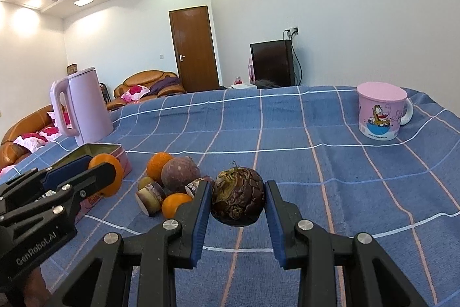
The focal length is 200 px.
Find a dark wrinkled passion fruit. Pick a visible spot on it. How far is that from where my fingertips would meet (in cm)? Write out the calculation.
Where the fingertips would meet: at (237, 189), depth ≈ 12.9 cm
Dark wrinkled passion fruit: at (237, 197), depth ≈ 10.4 cm
Forward = object depth − fingertip depth = 10.4 − 12.9 = -2.5 cm
Right of the fingertips ≈ 0.0 cm
Down from the fingertips ≈ -0.3 cm
Straight-line distance = √(forward² + right² + down²) = √((-2.5)² + 0.0² + (-0.3)²) = 2.5 cm
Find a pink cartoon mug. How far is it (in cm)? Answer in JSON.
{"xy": [382, 112], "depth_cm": 26.8}
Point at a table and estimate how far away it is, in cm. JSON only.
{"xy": [364, 203], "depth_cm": 17.7}
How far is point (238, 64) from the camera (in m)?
3.170
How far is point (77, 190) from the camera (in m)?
0.100
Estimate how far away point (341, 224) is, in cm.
15.7
